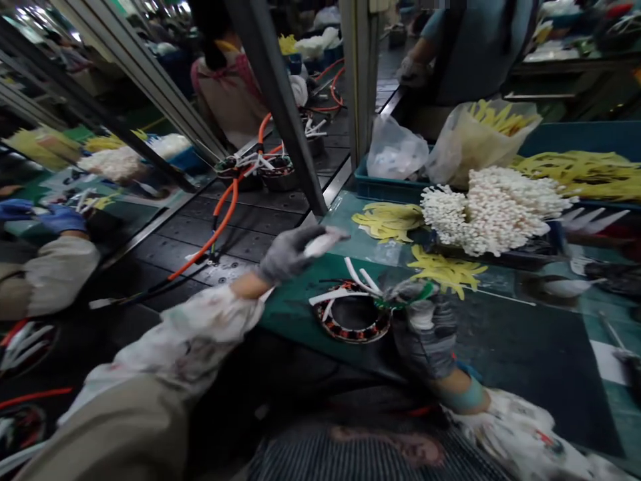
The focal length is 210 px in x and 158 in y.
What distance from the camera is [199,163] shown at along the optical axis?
0.739 m

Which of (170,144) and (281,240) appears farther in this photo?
(170,144)

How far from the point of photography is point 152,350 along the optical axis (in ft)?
0.810

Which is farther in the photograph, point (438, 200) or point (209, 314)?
point (438, 200)

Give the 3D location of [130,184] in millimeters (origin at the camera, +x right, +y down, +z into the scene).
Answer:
(-609, -237, 674)

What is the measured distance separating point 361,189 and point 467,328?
16.90 inches

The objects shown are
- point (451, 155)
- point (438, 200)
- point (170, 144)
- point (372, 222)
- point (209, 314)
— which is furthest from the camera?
point (170, 144)

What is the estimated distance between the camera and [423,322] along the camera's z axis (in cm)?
22.2

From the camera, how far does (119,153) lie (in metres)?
0.636

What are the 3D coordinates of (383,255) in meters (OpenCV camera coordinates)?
(0.132, 0.042, 0.437)

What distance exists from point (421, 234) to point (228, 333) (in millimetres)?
425

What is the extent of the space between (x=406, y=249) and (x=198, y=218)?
1.879 ft

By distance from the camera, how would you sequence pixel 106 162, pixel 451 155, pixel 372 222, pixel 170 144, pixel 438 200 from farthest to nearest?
pixel 170 144, pixel 106 162, pixel 372 222, pixel 451 155, pixel 438 200

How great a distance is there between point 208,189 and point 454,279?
2.544 ft

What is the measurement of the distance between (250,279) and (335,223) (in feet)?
0.977

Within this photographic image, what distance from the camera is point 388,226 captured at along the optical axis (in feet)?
1.545

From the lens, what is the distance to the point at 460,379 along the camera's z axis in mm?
229

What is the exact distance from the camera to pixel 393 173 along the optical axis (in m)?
0.486

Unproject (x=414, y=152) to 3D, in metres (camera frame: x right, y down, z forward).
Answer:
(0.222, -0.275, 0.494)

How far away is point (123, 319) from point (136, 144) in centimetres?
54.6

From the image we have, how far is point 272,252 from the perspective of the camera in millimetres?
276

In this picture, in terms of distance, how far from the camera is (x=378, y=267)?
0.423m

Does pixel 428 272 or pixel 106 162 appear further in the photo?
pixel 106 162
